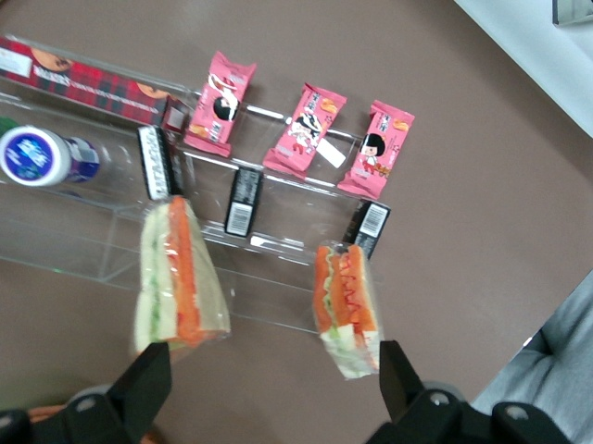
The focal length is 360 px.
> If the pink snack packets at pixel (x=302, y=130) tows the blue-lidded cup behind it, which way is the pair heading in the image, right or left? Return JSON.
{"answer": "right"}
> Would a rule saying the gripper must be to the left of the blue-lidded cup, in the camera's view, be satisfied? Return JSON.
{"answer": "no"}
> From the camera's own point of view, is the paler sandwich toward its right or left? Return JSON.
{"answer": "left"}
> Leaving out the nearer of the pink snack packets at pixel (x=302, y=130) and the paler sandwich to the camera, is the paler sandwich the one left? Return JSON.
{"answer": "no"}
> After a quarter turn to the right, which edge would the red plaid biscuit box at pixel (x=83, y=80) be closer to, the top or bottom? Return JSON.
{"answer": "top"}
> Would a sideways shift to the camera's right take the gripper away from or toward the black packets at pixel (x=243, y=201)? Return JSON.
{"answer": "away from"}
